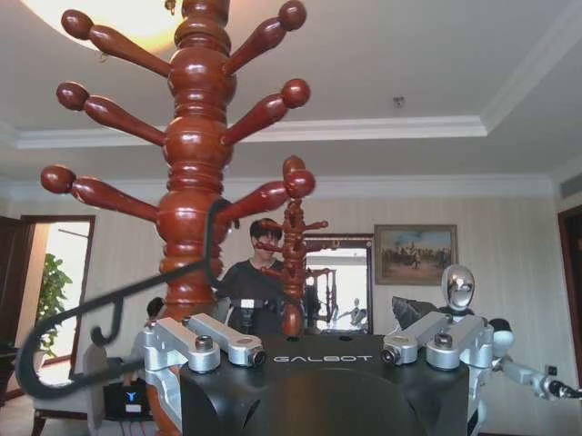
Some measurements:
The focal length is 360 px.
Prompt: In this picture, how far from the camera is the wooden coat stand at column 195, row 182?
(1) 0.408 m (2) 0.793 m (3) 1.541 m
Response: (1)

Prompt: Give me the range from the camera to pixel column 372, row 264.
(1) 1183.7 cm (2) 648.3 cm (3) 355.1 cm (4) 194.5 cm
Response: (3)

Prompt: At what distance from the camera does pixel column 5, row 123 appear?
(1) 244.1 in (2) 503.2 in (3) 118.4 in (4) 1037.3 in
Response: (3)

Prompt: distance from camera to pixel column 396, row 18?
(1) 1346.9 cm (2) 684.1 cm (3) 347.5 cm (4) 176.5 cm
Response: (4)

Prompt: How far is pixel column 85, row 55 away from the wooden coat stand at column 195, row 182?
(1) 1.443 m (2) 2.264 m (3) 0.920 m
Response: (2)

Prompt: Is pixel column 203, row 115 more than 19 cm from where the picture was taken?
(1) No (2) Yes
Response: (2)

